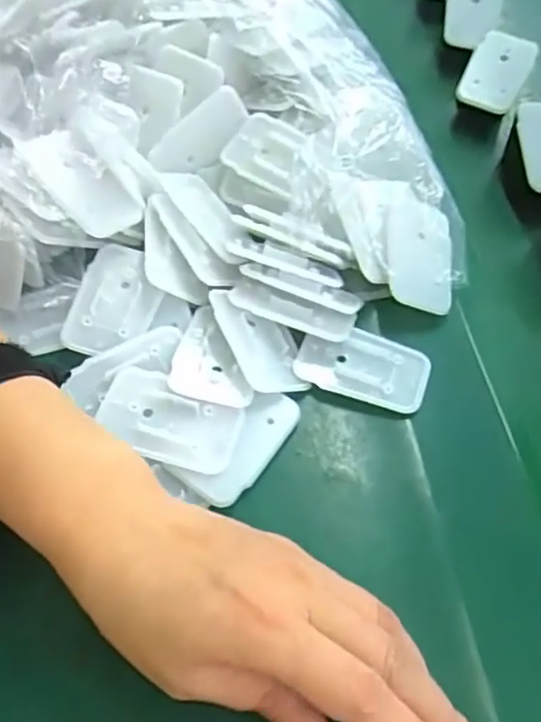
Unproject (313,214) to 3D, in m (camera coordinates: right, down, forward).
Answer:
(0.023, -0.079, 0.333)

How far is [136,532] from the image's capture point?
0.21 meters

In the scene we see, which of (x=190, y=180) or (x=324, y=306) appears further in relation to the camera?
(x=190, y=180)

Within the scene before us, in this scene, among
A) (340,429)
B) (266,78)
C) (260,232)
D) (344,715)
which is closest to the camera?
(344,715)

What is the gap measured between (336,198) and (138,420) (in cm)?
15.3

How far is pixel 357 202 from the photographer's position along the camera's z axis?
32.5 cm

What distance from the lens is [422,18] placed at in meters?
0.52

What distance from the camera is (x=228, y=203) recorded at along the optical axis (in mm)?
374

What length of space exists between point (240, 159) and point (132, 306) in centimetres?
11.5

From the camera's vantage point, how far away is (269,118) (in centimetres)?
38.0

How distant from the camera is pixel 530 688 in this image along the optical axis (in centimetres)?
52.1

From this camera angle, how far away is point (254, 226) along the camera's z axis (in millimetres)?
348

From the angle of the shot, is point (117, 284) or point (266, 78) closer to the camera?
point (117, 284)

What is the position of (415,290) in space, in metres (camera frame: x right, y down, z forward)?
(0.079, -0.039, 0.336)

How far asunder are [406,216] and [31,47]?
0.23 m

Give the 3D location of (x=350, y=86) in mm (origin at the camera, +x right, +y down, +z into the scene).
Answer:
(47, -160, 360)

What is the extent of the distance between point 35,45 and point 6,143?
5.9 centimetres

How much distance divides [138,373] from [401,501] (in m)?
0.15

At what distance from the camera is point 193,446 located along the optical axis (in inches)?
11.57

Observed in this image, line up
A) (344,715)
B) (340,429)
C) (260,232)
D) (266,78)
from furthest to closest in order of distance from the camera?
(266,78), (260,232), (340,429), (344,715)

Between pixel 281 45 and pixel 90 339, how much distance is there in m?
0.21

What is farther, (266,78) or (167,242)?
(266,78)

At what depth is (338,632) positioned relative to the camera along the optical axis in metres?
0.20
